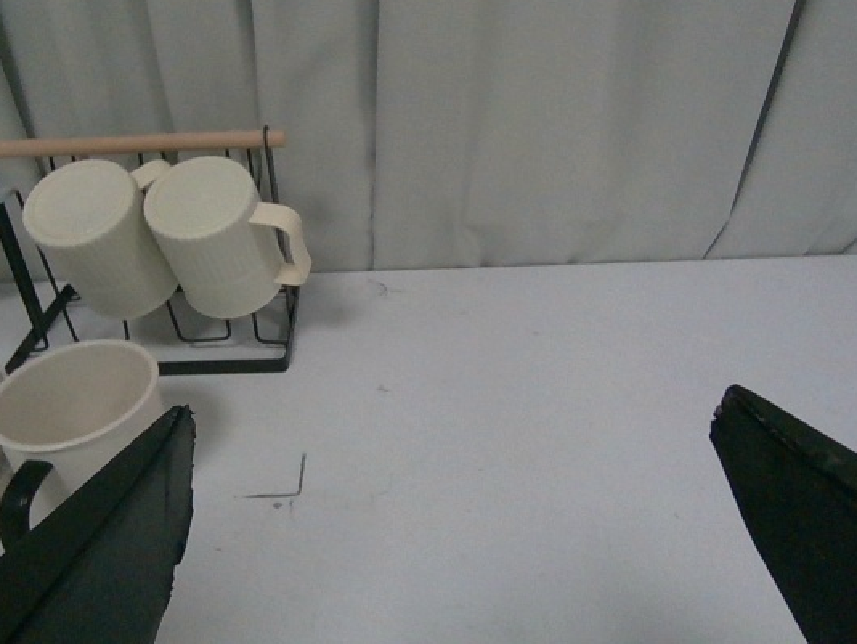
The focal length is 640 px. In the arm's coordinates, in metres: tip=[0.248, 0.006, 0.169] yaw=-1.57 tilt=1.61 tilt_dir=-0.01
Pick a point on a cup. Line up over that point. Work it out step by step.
Cup: at (84, 209)
Spot straight below the gripper: below the image
Error right in the image ≈ -0.204 m
Error up in the image ≈ 0.311 m
Image right, in the arm's axes = (cos(yaw), sin(yaw)) = (cos(-1.57), sin(-1.57)) = (0.001, -1.000)
Image up, in the arm's axes = (-sin(yaw), cos(yaw)) = (1.000, 0.001)
Move = error right × image right + error up × image up = -0.204 × (0.001, -1.000) + 0.311 × (1.000, 0.001) = (0.311, 0.204) m
New position = tip + move = (0.248, 0.006) + (0.311, 0.204) = (0.559, 0.210) m
Length of the move = √(0.311² + 0.204²) = 0.372 m
Already lined up (within 0.02 m)? 0.372 ≥ 0.02, so no
